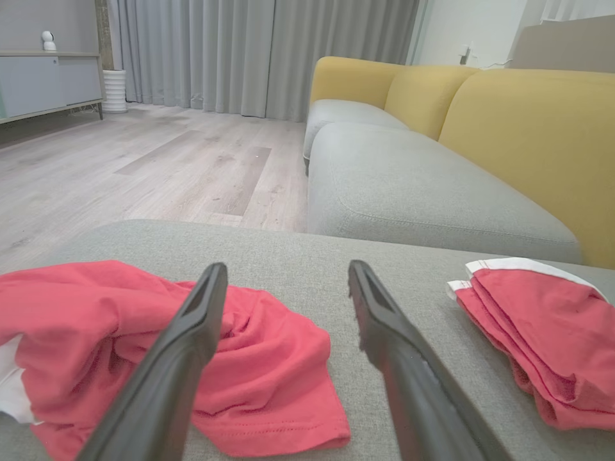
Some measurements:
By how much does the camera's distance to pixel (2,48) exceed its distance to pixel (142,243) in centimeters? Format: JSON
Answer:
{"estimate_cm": 151}
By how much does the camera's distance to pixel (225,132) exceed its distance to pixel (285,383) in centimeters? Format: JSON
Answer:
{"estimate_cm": 249}
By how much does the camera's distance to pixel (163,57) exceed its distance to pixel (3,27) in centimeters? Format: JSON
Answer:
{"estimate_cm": 150}
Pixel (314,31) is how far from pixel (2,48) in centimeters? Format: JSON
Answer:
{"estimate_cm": 267}
